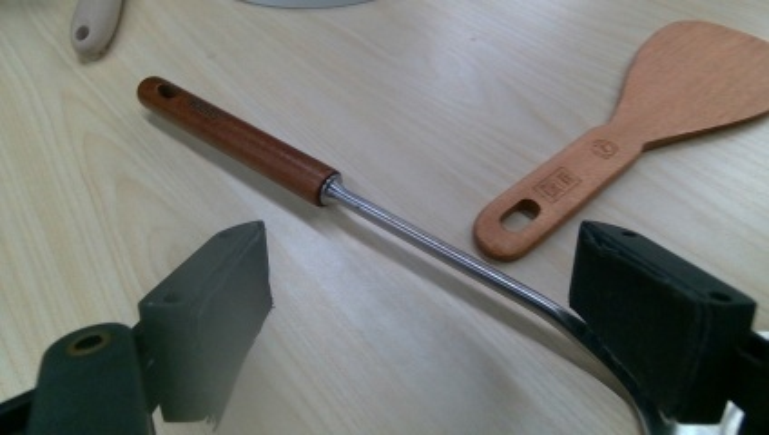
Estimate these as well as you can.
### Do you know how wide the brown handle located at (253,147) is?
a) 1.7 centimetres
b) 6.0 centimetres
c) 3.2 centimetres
a

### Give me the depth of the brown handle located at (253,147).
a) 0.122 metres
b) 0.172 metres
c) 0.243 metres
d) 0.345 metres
b

